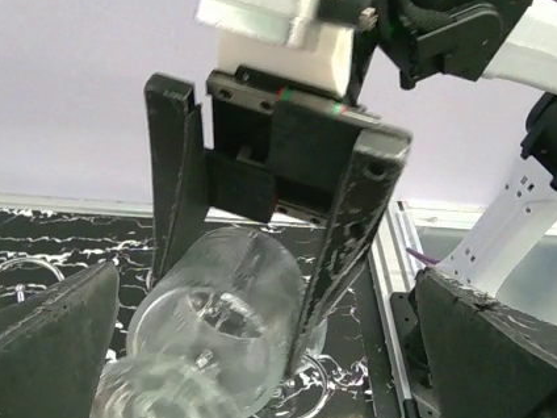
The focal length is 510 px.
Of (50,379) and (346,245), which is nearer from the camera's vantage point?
(50,379)

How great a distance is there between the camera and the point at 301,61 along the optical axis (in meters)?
0.21

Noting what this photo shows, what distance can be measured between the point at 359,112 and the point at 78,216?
70.1 centimetres

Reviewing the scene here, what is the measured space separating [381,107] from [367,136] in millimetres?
624

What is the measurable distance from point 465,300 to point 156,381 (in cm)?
10.7

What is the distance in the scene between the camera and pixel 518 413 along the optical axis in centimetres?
8.8

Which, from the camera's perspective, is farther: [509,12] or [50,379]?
[509,12]

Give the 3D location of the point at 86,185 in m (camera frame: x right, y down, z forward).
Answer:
(-0.335, -0.040, 0.884)

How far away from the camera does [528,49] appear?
1.132 feet

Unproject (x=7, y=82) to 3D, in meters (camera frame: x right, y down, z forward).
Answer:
(-0.400, -0.187, 0.744)

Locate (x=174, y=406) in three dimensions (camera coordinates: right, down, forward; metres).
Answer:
(-0.035, 0.066, 0.170)

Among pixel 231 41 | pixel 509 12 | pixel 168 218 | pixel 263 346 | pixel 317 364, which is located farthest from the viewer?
pixel 317 364

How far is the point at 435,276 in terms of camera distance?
134mm

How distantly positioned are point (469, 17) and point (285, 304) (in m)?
0.18

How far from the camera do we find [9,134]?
805 mm

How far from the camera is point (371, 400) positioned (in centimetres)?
66.3

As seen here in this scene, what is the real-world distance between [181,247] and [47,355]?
166mm

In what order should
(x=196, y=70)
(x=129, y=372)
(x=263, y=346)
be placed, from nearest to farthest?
(x=129, y=372), (x=263, y=346), (x=196, y=70)

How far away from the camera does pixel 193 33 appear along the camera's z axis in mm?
712

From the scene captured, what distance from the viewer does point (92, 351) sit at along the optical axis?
12.8cm

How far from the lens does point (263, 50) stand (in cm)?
22.0

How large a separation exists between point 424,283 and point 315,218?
6.01 inches

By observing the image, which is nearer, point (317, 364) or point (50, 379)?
point (50, 379)
